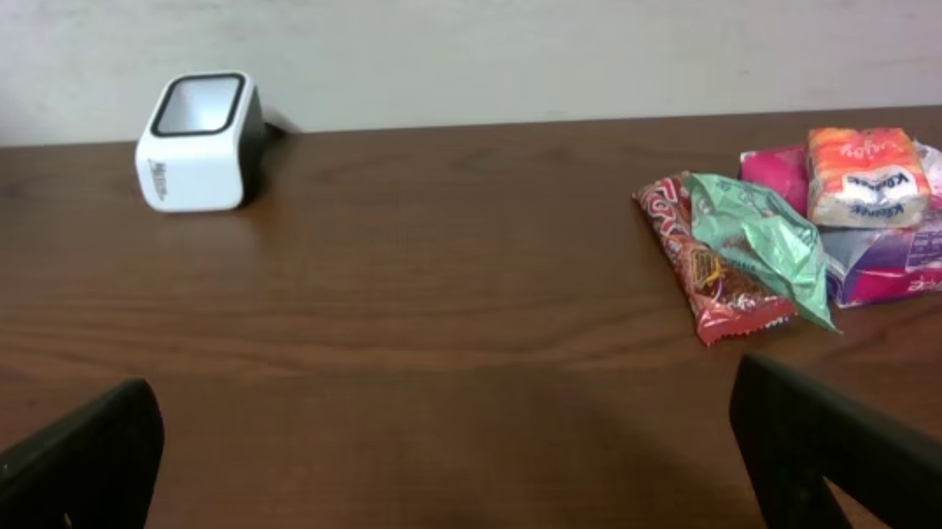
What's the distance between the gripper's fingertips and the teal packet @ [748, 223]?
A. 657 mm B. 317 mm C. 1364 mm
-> B
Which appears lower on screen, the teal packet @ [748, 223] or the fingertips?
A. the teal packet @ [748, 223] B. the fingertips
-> B
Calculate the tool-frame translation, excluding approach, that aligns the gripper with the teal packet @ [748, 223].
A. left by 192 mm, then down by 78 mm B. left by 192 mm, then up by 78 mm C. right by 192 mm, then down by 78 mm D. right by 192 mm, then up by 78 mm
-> C
